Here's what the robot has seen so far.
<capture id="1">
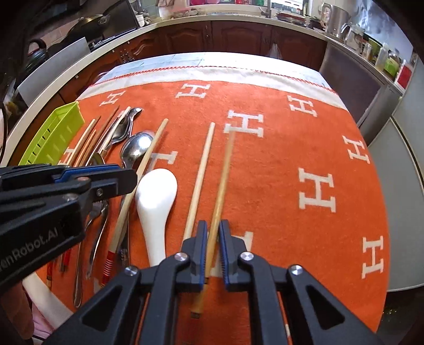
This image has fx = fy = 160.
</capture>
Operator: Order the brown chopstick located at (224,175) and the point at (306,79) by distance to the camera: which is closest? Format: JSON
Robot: {"result": "brown chopstick located at (224,175)"}
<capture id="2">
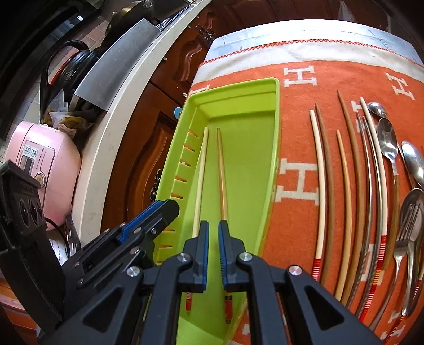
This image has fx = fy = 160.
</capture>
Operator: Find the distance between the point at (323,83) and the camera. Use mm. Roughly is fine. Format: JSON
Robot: {"result_mm": 141}
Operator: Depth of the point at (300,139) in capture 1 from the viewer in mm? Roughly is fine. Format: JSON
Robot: {"result_mm": 172}
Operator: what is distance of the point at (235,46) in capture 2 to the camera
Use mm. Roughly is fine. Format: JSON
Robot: {"result_mm": 257}
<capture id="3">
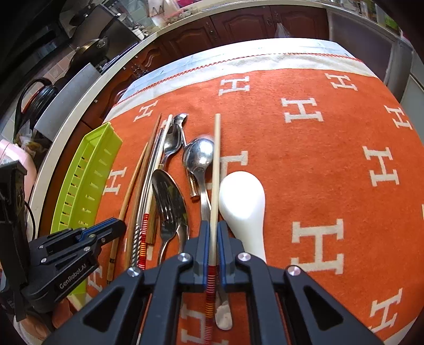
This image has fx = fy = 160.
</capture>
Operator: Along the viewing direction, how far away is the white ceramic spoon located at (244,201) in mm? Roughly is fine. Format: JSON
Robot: {"result_mm": 120}
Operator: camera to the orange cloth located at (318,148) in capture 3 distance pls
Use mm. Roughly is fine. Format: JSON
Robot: {"result_mm": 130}
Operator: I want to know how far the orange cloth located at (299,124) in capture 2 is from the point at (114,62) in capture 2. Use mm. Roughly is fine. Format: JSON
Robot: {"result_mm": 394}
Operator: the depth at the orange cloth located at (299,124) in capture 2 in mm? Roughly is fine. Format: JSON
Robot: {"result_mm": 151}
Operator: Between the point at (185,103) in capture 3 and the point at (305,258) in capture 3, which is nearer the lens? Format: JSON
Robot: {"result": "point at (305,258) in capture 3"}
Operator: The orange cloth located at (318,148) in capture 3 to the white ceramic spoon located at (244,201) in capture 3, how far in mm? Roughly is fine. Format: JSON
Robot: {"result_mm": 92}
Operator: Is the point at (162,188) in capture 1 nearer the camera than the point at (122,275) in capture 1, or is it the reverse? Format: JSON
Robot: {"result": "point at (122,275) in capture 1"}
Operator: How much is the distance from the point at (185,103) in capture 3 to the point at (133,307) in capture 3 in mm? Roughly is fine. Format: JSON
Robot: {"result_mm": 259}
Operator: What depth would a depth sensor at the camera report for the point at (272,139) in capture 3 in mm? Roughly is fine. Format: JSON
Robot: {"result_mm": 153}
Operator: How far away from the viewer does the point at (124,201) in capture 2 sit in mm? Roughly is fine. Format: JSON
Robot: {"result_mm": 277}
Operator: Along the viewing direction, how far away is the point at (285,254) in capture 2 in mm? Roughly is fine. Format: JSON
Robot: {"result_mm": 128}
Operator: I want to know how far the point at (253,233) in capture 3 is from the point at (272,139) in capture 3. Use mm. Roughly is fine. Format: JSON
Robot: {"result_mm": 96}
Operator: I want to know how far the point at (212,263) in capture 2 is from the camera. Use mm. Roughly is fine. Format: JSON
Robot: {"result_mm": 161}
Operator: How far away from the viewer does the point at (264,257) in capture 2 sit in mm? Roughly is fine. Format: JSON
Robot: {"result_mm": 137}
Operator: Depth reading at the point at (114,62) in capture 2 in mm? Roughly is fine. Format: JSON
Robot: {"result_mm": 241}
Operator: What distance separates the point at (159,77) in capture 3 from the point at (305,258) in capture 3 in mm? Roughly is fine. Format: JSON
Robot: {"result_mm": 467}
